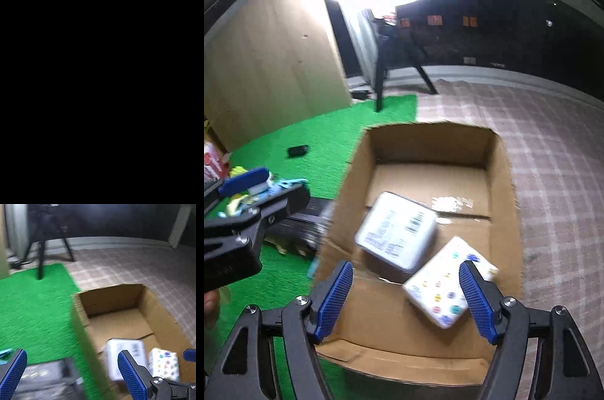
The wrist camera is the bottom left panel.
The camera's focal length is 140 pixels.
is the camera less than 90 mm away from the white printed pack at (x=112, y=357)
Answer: nope
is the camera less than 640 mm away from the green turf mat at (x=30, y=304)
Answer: yep
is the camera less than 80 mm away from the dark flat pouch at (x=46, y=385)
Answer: nope
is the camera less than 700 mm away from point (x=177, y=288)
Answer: yep
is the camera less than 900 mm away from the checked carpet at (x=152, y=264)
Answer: yep
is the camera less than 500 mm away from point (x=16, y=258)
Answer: yep
